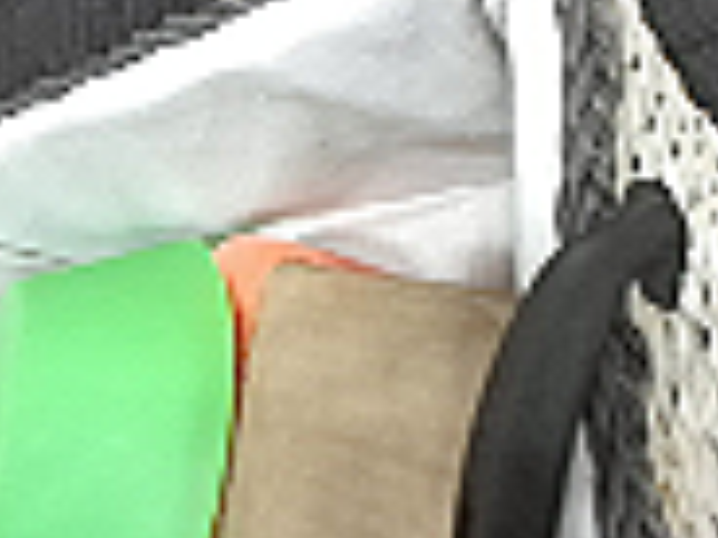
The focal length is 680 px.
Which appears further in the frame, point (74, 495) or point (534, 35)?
point (74, 495)

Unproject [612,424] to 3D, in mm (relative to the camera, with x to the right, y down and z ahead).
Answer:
(43, 26, 118)

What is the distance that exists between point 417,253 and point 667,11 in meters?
0.146

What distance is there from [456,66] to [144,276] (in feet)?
0.546

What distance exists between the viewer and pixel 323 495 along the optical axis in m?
0.164

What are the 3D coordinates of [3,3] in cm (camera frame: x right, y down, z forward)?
(-32.7, -24.5, 60.7)

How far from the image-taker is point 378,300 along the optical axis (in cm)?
16.4

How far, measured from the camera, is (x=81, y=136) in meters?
0.231

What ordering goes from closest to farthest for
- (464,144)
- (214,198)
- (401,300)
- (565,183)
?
(565,183)
(401,300)
(464,144)
(214,198)

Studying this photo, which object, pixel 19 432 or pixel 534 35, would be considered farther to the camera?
pixel 19 432

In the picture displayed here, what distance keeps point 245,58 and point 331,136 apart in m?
0.053

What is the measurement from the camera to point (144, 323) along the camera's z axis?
0.884 feet

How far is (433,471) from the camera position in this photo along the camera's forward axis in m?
0.148

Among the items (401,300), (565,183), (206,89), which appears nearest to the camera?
(565,183)

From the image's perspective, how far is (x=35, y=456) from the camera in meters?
0.245

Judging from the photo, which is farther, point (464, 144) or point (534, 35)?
point (464, 144)

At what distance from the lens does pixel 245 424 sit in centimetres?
18.3

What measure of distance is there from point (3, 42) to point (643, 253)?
2.092 ft

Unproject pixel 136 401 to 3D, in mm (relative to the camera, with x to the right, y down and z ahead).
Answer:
(-84, 50, 253)

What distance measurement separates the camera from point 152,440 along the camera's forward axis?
0.815 feet

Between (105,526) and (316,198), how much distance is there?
0.493ft

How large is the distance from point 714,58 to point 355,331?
0.207m

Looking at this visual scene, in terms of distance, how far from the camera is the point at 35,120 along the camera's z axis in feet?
0.748
